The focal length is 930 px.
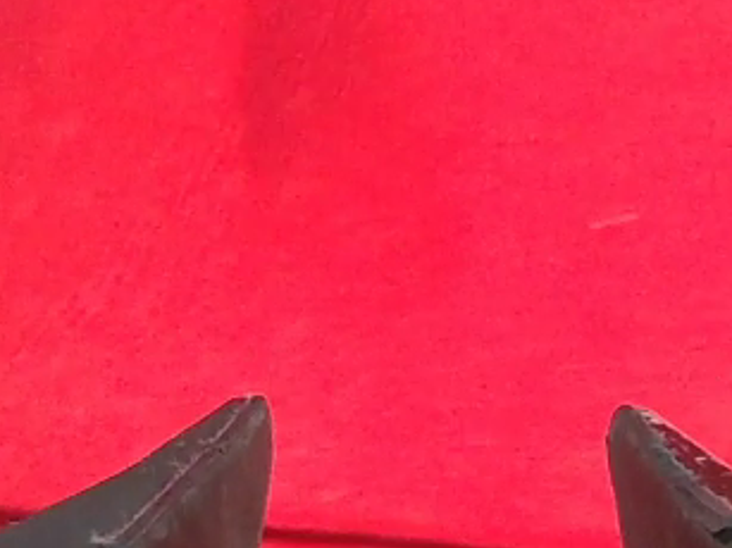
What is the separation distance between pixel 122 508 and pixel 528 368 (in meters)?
0.15

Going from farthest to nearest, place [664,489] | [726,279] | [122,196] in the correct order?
[726,279]
[122,196]
[664,489]

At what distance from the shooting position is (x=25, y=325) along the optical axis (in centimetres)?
21.6

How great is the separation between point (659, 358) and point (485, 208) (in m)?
0.06

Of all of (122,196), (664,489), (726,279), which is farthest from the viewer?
(726,279)

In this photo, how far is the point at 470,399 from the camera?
23.2 centimetres

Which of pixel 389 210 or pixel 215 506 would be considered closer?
pixel 215 506

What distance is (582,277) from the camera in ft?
0.75

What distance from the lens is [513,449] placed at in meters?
0.24

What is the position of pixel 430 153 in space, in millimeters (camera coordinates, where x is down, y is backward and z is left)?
(-28, -216, -15)

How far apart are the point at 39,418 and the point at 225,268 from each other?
0.06 metres

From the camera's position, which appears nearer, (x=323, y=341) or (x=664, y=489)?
(x=664, y=489)

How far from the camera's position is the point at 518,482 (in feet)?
0.79

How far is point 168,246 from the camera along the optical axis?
215mm

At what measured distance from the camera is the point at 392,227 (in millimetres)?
219

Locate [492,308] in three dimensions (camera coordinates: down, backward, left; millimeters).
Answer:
(9, -227, -31)

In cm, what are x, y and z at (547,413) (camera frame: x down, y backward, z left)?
(3.6, -23.5, -4.7)

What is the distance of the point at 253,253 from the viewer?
21.8 cm

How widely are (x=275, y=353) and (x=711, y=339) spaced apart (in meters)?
0.11

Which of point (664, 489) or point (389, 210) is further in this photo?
point (389, 210)

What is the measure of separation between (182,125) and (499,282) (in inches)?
3.22

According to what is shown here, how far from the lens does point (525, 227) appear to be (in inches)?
8.76

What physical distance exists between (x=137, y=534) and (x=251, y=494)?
4.6 centimetres
